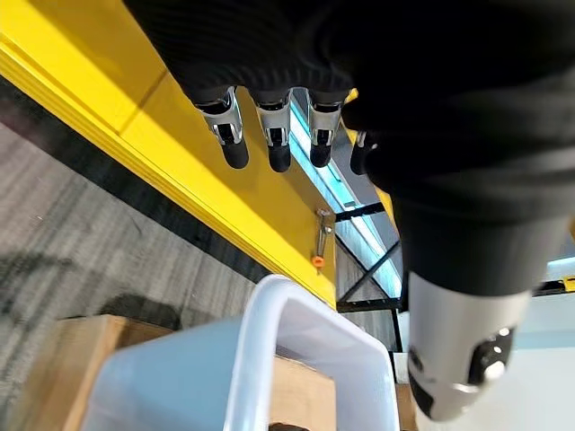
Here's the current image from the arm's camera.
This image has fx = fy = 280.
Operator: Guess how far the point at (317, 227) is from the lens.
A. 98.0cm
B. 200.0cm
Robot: A. 98.0cm
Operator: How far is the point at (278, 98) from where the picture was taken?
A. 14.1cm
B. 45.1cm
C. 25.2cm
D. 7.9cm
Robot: A. 14.1cm
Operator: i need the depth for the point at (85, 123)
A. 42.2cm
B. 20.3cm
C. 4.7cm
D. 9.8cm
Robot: A. 42.2cm
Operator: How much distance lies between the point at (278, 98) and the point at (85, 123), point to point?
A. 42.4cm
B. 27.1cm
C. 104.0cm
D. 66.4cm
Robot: A. 42.4cm
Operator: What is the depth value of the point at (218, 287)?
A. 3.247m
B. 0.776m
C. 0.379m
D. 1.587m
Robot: B. 0.776m
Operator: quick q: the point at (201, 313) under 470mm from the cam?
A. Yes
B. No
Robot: B. No
